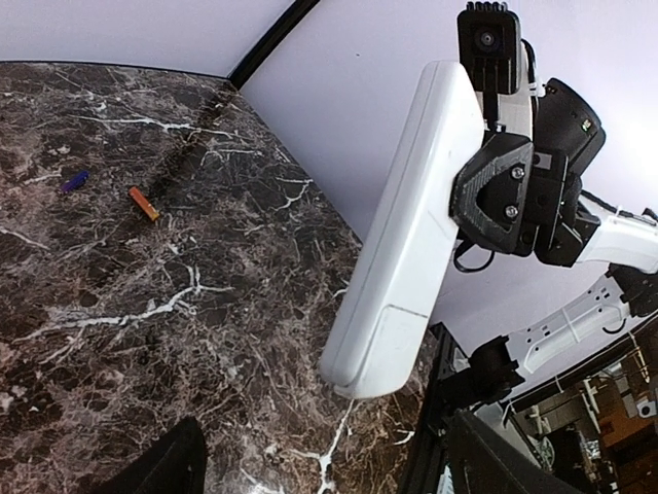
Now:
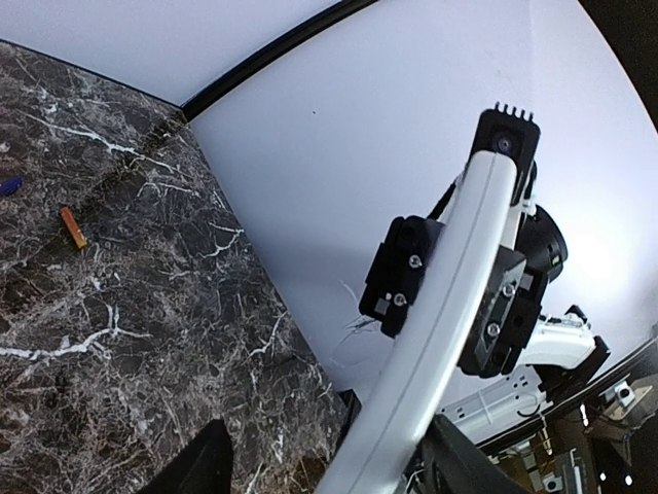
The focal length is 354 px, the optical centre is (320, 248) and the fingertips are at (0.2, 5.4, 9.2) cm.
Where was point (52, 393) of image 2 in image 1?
[144, 351]
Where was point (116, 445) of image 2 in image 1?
[208, 391]
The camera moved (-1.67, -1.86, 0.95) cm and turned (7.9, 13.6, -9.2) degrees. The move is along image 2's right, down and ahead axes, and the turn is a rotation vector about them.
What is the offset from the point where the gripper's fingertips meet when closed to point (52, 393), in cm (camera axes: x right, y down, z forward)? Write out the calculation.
Same point in image 1: (144, 351)
Lens distortion: too large to triangulate
Depth by eye ≈ 19.1 cm
Right of the camera ≈ -19.5 cm
Down from the camera ≈ 10.6 cm
Offset = (right, down, depth) − fingertips = (-19.5, 10.6, 19.1) − (0.2, 5.4, 9.2) = (-19.7, 5.2, 9.9) cm
Between the fingers? no
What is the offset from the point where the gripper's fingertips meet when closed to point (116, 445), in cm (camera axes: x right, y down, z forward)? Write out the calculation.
Same point in image 1: (208, 391)
Lens distortion: too large to triangulate
Depth by eye ≈ 21.7 cm
Right of the camera ≈ -16.1 cm
Down from the camera ≈ 15.5 cm
Offset = (right, down, depth) − fingertips = (-16.1, 15.5, 21.7) − (0.2, 5.4, 9.2) = (-16.3, 10.1, 12.5) cm
Between the fingers? no
